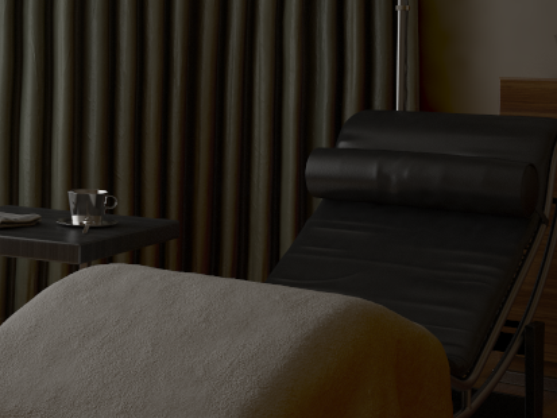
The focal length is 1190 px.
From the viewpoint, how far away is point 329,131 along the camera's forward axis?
12.9 feet

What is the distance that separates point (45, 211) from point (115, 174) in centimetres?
68

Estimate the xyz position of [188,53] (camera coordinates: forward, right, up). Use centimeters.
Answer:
(389, -29, 51)

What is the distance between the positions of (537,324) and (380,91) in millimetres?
1290

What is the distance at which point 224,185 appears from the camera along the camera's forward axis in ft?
12.9

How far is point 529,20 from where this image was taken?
4.01 meters

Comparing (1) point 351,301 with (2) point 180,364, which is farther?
(1) point 351,301

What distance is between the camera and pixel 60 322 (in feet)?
6.89

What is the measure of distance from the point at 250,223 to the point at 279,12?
70cm

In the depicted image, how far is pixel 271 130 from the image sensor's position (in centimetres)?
393

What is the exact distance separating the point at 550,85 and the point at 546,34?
0.49 metres

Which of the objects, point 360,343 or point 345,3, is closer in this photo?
point 360,343

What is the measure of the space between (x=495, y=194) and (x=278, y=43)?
1316 mm

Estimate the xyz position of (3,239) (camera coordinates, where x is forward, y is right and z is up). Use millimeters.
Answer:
(2619, -605, -70)

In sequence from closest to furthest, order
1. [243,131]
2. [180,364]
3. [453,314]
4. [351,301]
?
[180,364]
[351,301]
[453,314]
[243,131]

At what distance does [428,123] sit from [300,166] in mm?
851

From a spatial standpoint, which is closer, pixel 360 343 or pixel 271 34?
pixel 360 343

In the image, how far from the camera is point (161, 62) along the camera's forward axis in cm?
376

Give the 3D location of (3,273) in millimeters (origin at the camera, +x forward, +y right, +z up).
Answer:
(3697, -851, -202)

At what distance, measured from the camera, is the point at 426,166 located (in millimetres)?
2944

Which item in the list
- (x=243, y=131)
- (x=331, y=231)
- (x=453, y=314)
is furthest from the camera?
(x=243, y=131)

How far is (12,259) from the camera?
12.3 ft

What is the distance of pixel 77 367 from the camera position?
1.97 metres
